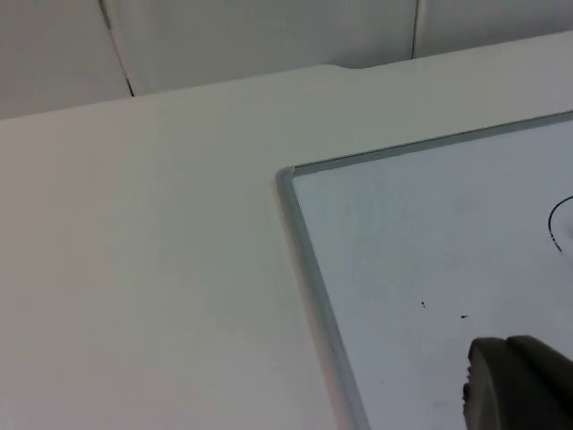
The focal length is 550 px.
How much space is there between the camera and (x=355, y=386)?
0.414 meters

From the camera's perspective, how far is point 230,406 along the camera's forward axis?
0.409m

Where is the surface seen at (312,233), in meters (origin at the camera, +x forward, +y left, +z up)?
(0.530, -0.021, -0.008)

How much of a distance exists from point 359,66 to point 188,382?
20.97 inches

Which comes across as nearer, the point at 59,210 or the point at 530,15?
the point at 59,210

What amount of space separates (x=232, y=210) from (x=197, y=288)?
0.103 meters

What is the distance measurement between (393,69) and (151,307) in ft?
1.518

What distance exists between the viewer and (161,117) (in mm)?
696

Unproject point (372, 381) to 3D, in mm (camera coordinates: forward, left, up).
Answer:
(416, -62, -118)

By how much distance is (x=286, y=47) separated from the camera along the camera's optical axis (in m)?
0.742

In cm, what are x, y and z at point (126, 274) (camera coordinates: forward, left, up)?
(51.0, 15.1, -4.6)

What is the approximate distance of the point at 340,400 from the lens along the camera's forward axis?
40.7cm

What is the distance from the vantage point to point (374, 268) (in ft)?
1.618

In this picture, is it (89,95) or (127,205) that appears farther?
(89,95)

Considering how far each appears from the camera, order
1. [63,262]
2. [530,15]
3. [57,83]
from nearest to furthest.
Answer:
[63,262] < [57,83] < [530,15]

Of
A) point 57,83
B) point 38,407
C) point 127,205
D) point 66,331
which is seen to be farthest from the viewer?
point 57,83

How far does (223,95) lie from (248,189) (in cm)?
19.8

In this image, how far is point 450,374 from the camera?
1.360 feet

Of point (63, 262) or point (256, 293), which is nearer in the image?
point (256, 293)

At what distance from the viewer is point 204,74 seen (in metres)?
0.742

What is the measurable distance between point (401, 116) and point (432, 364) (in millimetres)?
337

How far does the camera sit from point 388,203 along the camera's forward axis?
551 mm

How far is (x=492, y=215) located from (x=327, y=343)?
0.697 ft
